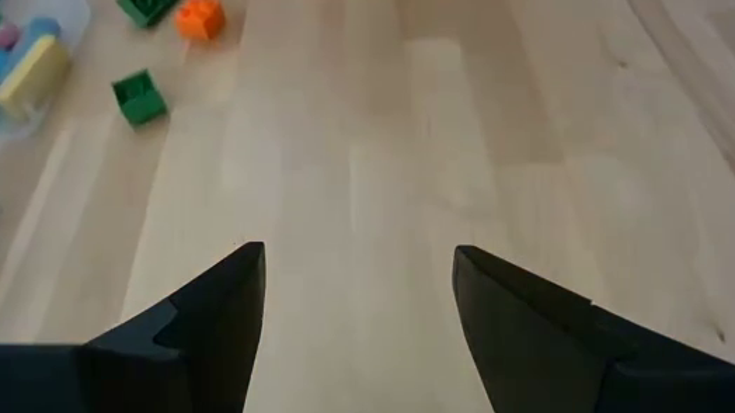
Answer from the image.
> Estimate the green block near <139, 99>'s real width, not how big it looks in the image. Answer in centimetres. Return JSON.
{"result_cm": 3.1}
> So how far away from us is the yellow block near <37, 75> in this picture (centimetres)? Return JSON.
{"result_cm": 37.9}
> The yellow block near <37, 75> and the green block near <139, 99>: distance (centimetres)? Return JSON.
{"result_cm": 10.7}
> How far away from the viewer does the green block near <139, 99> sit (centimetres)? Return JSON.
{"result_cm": 34.8}
